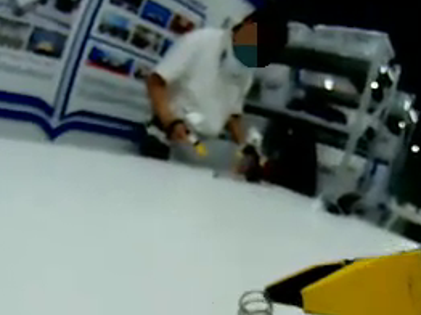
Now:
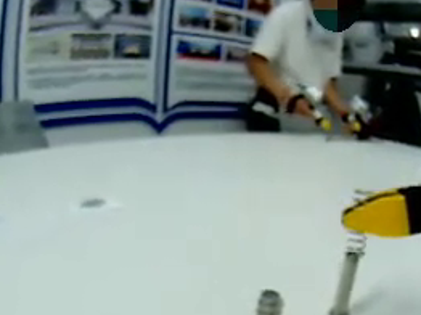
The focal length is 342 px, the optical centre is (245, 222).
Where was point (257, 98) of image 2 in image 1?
[153, 121]
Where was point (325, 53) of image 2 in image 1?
[231, 88]
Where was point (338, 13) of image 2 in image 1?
[258, 51]
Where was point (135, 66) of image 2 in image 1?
[44, 64]
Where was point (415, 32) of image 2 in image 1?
[329, 84]
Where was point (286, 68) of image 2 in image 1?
[187, 95]
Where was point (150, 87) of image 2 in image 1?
[52, 89]
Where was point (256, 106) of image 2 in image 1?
[150, 129]
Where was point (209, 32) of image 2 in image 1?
[124, 45]
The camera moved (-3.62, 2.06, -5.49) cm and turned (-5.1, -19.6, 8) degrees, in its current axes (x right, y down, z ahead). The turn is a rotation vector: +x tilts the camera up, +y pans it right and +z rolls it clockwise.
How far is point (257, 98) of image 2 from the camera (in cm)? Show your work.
Match in image 1: (153, 121)
Lens distortion: too large to triangulate
Depth by eye ≈ 162.6 cm
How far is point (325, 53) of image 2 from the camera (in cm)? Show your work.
Match in image 1: (231, 88)
Lens distortion: too large to triangulate
Depth by eye ≈ 149.1 cm
